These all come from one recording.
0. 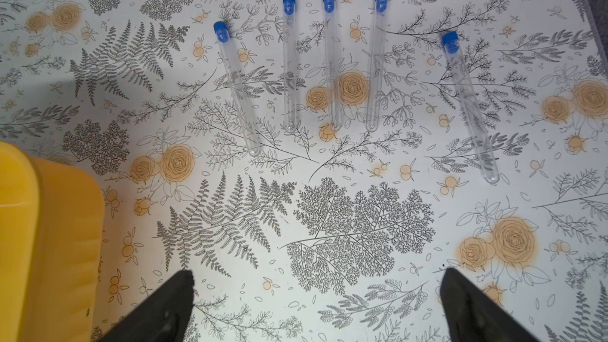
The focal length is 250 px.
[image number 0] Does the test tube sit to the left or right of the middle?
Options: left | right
right
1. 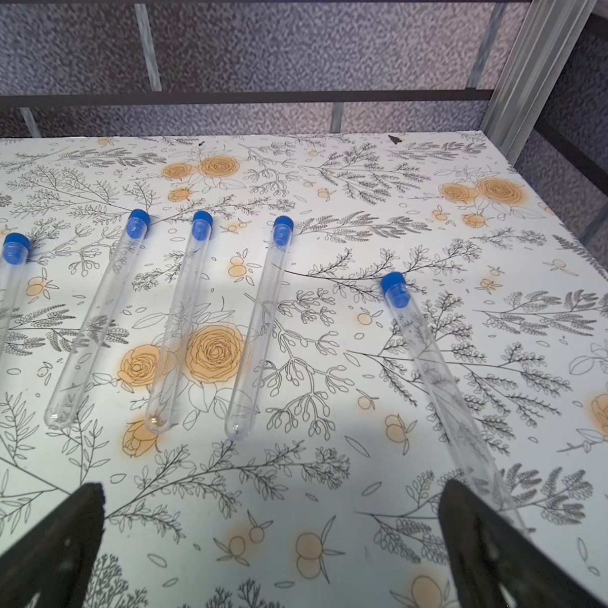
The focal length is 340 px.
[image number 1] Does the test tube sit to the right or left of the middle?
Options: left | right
left
